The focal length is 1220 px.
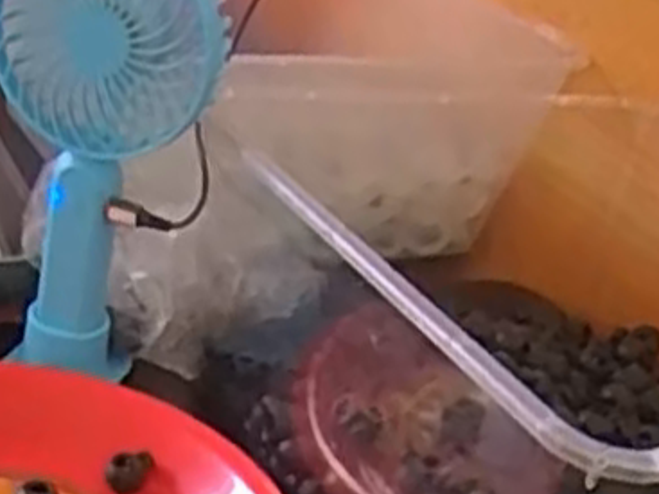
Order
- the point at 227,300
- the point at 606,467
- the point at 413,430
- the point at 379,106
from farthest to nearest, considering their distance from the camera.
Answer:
the point at 379,106, the point at 227,300, the point at 413,430, the point at 606,467

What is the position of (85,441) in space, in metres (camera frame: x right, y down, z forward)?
(-0.105, 0.084, 0.515)

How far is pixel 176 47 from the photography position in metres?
0.495

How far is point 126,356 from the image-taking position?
0.604 meters

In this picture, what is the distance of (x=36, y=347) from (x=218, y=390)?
0.293 ft

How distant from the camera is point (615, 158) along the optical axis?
2.340 feet

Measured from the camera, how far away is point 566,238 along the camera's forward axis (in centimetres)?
76.2

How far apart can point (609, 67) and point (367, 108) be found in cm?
14.8

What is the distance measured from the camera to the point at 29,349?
0.565 m

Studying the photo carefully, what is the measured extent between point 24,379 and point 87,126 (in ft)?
0.385

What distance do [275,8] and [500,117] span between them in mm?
255

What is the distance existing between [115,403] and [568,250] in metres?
0.342

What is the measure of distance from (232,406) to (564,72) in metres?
0.325

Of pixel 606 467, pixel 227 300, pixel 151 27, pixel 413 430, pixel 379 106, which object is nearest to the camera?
pixel 606 467

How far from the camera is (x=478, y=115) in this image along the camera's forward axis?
73.3 centimetres

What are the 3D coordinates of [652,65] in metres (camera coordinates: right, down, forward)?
(0.183, -0.103, 0.723)

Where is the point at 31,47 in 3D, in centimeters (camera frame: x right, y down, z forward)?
(-12.9, -8.7, 52.3)

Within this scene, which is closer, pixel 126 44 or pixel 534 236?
pixel 126 44

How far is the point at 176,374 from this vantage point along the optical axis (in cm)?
59.5

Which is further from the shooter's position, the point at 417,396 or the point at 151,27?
the point at 417,396

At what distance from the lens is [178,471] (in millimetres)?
513

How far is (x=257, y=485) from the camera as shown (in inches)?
18.86

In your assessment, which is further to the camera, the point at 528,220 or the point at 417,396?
the point at 528,220
